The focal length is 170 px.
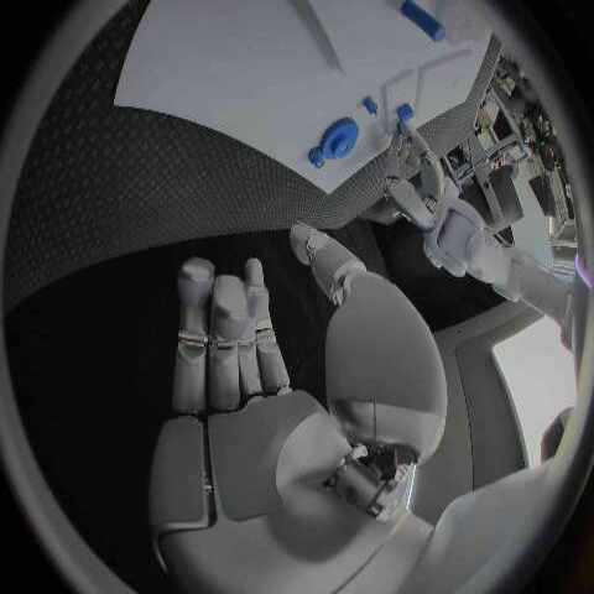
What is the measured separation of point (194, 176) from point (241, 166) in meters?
0.060

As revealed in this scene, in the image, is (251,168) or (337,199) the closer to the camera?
(251,168)

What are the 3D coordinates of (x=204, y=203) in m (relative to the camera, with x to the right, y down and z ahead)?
(-0.123, -0.103, 0.199)

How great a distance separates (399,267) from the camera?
104.33 inches

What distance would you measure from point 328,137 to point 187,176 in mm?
180

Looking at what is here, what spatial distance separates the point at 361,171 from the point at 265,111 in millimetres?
303

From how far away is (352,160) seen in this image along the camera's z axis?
0.270 metres

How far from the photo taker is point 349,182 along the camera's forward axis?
36.5 centimetres

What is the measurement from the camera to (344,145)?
0.637ft

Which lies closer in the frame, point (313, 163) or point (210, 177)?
point (210, 177)

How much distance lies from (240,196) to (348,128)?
175 mm

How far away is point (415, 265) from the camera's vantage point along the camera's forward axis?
2434mm

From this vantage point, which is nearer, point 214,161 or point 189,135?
point 189,135

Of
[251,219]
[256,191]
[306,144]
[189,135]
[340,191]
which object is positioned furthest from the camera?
[340,191]

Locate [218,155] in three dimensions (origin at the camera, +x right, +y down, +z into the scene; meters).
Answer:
(-0.082, -0.124, 0.146)

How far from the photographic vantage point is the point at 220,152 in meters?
0.146

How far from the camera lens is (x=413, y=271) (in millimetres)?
2493

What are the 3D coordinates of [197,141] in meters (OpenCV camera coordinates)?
(-0.093, -0.120, 0.118)

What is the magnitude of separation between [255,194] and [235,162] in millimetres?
79

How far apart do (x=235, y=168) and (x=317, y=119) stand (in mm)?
112

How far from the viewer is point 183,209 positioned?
182 mm

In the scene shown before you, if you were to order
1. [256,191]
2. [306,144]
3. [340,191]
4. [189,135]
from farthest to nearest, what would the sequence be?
[340,191]
[256,191]
[306,144]
[189,135]

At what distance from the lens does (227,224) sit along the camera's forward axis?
276mm
